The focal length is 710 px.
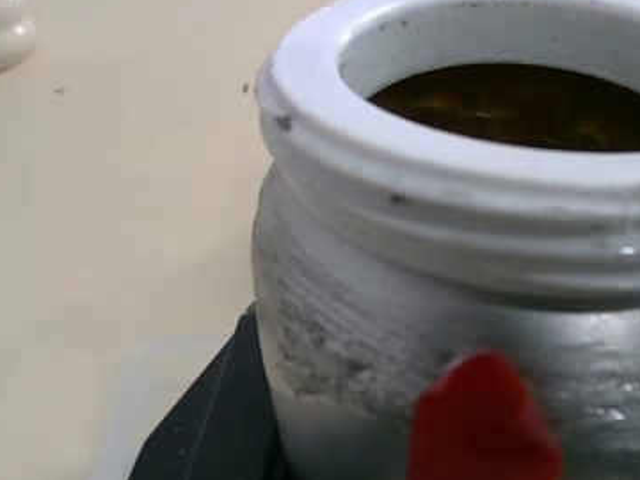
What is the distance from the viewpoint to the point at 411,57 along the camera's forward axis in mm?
67

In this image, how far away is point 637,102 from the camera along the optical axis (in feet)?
0.21

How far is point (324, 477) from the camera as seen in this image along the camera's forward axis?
0.200 ft

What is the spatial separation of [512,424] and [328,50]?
0.112 feet

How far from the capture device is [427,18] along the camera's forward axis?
6.5 cm

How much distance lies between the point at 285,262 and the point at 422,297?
0.040ft

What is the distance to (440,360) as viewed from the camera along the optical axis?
5.4 centimetres

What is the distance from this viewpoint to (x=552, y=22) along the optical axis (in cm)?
6.5

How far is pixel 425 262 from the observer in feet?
0.17

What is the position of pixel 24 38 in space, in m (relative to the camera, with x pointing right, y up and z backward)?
(-0.221, 0.153, -0.565)

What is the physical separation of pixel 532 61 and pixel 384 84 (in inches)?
0.61

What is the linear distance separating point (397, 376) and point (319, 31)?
30mm

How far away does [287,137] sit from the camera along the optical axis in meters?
0.06

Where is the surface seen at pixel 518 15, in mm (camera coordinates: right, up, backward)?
(19, 22, -65)

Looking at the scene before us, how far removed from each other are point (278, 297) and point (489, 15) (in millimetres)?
33

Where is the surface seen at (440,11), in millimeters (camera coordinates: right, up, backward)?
(11, 21, -65)

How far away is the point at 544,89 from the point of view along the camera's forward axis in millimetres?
70
